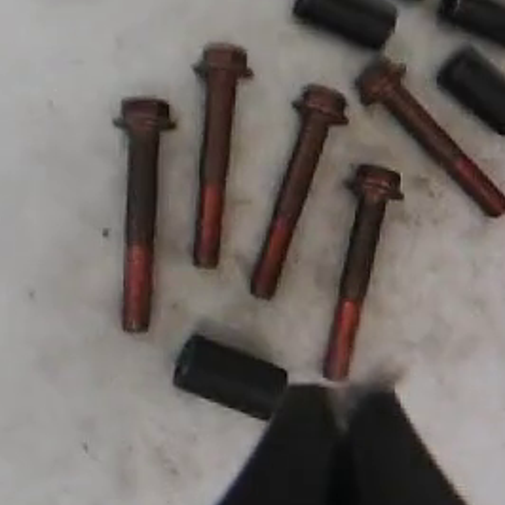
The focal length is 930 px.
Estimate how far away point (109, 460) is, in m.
0.30
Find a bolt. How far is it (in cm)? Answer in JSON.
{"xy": [361, 268], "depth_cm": 32.2}
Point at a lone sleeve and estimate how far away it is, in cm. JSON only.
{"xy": [228, 374], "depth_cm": 29.9}
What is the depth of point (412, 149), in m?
0.34
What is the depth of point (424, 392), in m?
0.34
